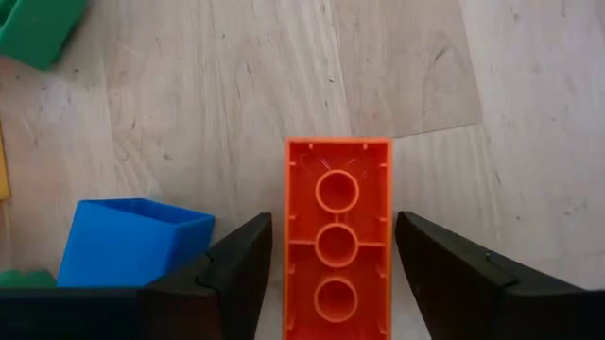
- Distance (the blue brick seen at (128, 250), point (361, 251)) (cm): 7.0
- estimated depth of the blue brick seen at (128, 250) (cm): 8.8
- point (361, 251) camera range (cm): 9.8
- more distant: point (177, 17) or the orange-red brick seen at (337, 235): point (177, 17)
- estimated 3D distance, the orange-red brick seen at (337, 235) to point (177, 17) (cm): 11.1
